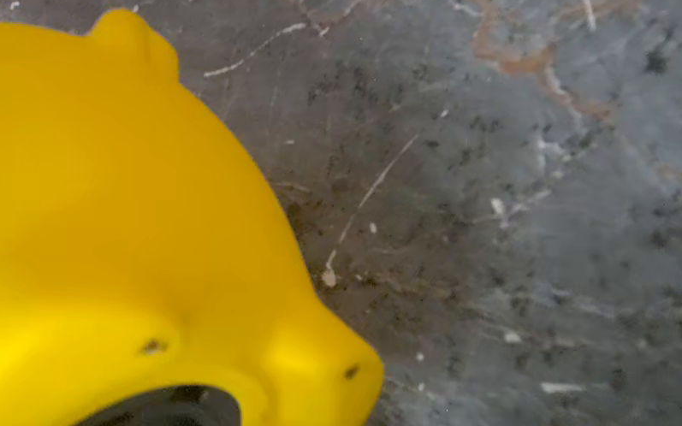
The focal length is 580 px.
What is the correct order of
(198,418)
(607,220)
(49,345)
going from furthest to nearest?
(607,220) > (198,418) > (49,345)

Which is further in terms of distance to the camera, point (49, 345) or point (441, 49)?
point (441, 49)

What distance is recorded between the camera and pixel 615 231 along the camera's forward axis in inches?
4.66

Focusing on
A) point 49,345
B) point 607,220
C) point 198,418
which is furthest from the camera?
point 607,220

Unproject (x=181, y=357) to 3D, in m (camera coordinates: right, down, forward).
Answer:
(-0.022, 0.018, 0.073)

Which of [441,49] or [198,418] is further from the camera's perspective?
[441,49]

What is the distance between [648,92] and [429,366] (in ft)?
0.213

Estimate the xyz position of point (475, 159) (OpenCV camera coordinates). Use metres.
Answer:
(0.027, -0.010, 0.130)

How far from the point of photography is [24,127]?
72 millimetres

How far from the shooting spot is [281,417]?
0.316ft

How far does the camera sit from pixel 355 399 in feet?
0.336

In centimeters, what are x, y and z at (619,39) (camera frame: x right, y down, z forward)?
(5.2, -3.1, 12.3)

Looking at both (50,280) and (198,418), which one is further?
(198,418)

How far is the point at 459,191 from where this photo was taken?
0.130m

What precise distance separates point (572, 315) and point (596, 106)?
0.038 metres

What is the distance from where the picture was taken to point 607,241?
119 millimetres

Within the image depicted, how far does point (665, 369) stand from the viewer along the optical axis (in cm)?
11.2

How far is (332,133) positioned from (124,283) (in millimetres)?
84

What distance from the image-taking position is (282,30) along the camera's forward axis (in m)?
0.153

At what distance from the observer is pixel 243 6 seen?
0.159 m

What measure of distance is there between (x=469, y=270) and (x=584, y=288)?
0.071 ft

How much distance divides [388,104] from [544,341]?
5.9 centimetres

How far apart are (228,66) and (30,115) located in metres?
0.089
